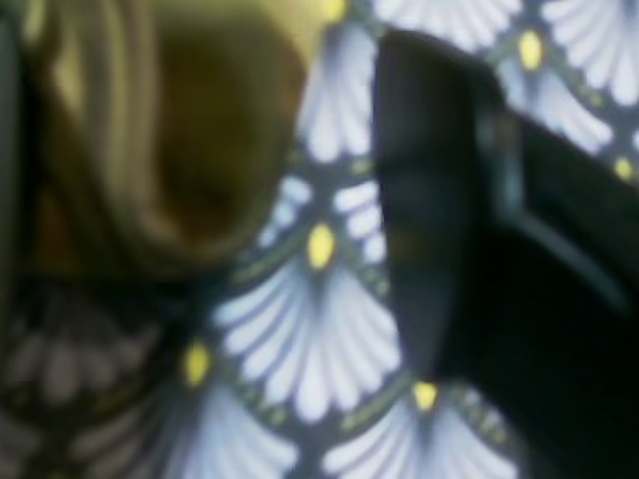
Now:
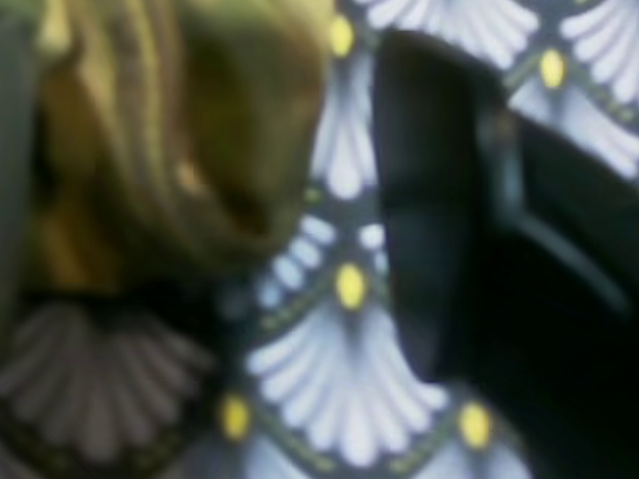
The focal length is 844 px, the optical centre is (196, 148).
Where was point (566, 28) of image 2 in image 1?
[547, 11]
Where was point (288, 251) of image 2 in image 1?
[257, 208]
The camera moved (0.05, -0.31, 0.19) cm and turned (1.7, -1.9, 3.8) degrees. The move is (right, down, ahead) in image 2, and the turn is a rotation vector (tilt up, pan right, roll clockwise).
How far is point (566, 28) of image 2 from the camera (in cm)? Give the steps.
Same point in image 1: (547, 11)
Lens distortion: small
Corrected for the turn = (547, 11) rotated by (-1.7, 1.9, -3.8) degrees = (569, 11)
Disparity in y = 11 - 28 = -17 px
Pixels from centre = 11 - 148 = -137 px
Depth = (focal length × move down - pixels from centre × move ahead) / disparity = (844 × (-0.31) - (-137) × 0.19) / (-17) = (-261.64 - (-26.03)) / (-17) = -235.61 / (-17) = 13.9 cm
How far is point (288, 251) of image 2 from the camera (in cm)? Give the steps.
Same point in image 1: (257, 208)
Lens distortion: small
Corrected for the turn = (257, 208) rotated by (-1.7, 1.9, -3.8) degrees = (290, 228)
Disparity in y = 228 - 251 = -23 px
Pixels from centre = 228 - 148 = 80 px
Depth = (focal length × move down - pixels from centre × move ahead) / disparity = (844 × (-0.31) - 80 × 0.19) / (-23) = (-261.64 - 15.2) / (-23) = -276.84 / (-23) = 12.0 cm
